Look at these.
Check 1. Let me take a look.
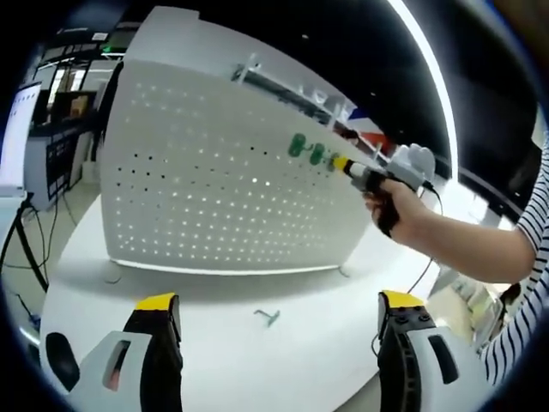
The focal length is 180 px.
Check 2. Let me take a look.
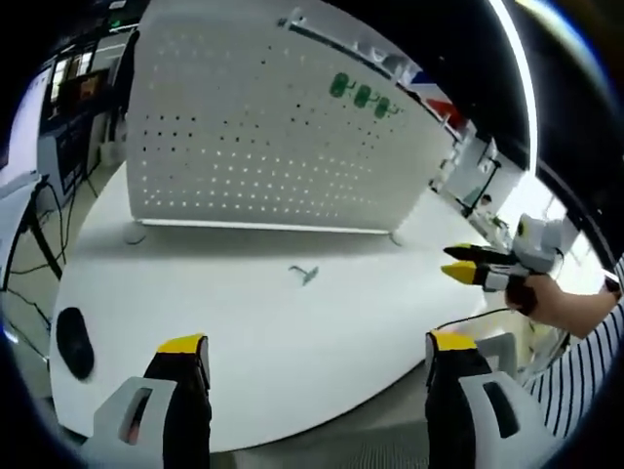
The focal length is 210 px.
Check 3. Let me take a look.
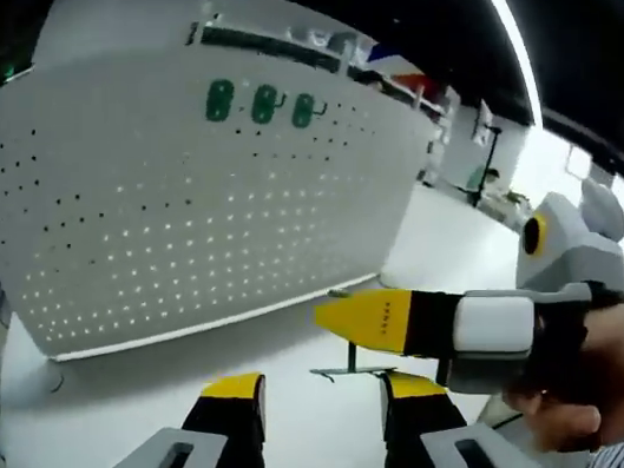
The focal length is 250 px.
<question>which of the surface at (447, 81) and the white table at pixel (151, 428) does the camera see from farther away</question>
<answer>surface at (447, 81)</answer>
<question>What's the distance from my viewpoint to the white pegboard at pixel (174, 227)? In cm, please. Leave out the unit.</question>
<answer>25.7</answer>
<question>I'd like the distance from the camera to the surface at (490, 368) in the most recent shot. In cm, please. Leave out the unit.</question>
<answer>6.5</answer>
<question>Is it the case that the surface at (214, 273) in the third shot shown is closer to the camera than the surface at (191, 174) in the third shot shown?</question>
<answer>nope</answer>
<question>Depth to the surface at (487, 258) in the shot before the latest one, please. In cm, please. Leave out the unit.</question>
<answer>23.8</answer>
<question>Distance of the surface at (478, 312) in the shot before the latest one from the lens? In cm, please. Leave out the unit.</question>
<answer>50.6</answer>
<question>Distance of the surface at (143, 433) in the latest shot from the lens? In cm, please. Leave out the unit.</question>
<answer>17.3</answer>
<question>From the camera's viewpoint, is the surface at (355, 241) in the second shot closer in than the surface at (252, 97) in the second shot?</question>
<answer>nope</answer>
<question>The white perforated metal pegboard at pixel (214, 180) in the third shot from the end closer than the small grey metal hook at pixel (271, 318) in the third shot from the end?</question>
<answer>yep</answer>
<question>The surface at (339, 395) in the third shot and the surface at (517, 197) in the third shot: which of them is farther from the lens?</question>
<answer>surface at (517, 197) in the third shot</answer>
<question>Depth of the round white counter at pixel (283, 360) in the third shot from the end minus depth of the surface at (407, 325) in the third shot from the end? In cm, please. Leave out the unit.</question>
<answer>18.7</answer>
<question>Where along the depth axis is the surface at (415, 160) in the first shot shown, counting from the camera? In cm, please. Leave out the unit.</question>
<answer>20.9</answer>
